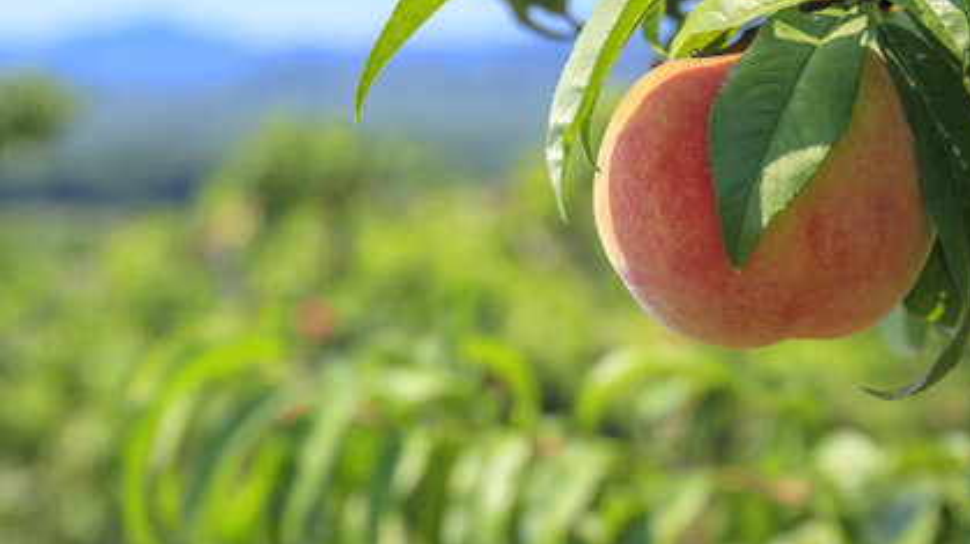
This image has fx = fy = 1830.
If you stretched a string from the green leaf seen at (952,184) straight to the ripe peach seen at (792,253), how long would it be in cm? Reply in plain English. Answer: They're about 4.0 centimeters apart.
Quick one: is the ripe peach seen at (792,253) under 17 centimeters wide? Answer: Yes.
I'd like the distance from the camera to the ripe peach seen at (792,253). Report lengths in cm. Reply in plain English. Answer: Looks like 42.0 centimeters.
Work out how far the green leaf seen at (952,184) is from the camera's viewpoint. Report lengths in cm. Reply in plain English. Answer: Its depth is about 41.7 centimeters.
